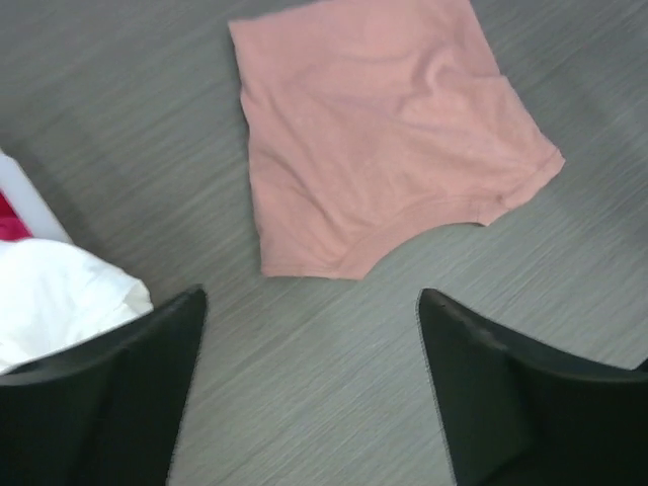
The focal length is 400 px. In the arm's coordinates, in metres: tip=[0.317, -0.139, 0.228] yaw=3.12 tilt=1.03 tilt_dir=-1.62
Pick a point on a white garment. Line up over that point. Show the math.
White garment: at (64, 298)
Spot straight below the gripper: (304, 301)
Error right in the image ≈ -0.142 m
Error up in the image ≈ 0.000 m
Image right, in the arm's axes = (cos(yaw), sin(yaw)) = (cos(3.12), sin(3.12)) = (-1.000, 0.022)
Image up, in the arm's axes = (-sin(yaw), cos(yaw)) = (-0.022, -1.000)
Move = error right × image right + error up × image up = -0.142 × (-1.000, 0.022) + 0.000 × (-0.022, -1.000) = (0.142, -0.003) m
Goal = tip + move = (0.317, -0.139) + (0.142, -0.003) = (0.459, -0.142) m
Distance to move = √(0.142² + (-0.003)²) = 0.142 m
Already lined up (within 0.02 m)? 0.142 ≥ 0.02, so no
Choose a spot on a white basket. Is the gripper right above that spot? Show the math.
White basket: at (34, 213)
Spot straight below the gripper: (304, 301)
Error right in the image ≈ -0.174 m
Error up in the image ≈ 0.053 m
Image right, in the arm's axes = (cos(yaw), sin(yaw)) = (cos(3.12), sin(3.12)) = (-1.000, 0.022)
Image up, in the arm's axes = (-sin(yaw), cos(yaw)) = (-0.022, -1.000)
Move = error right × image right + error up × image up = -0.174 × (-1.000, 0.022) + 0.053 × (-0.022, -1.000) = (0.173, -0.057) m
Goal = tip + move = (0.317, -0.139) + (0.173, -0.057) = (0.490, -0.196) m
Distance to move = √(0.173² + (-0.057)²) = 0.182 m
Lined up (within 0.02 m)? 0.182 ≥ 0.02, so no
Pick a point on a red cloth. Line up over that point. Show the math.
Red cloth: at (12, 228)
Spot straight below the gripper: (304, 301)
Error right in the image ≈ -0.197 m
Error up in the image ≈ 0.047 m
Image right, in the arm's axes = (cos(yaw), sin(yaw)) = (cos(3.12), sin(3.12)) = (-1.000, 0.022)
Image up, in the arm's axes = (-sin(yaw), cos(yaw)) = (-0.022, -1.000)
Move = error right × image right + error up × image up = -0.197 × (-1.000, 0.022) + 0.047 × (-0.022, -1.000) = (0.196, -0.051) m
Goal = tip + move = (0.317, -0.139) + (0.196, -0.051) = (0.513, -0.190) m
Distance to move = √(0.196² + (-0.051)²) = 0.203 m
Already lined up (within 0.02 m)? 0.203 ≥ 0.02, so no
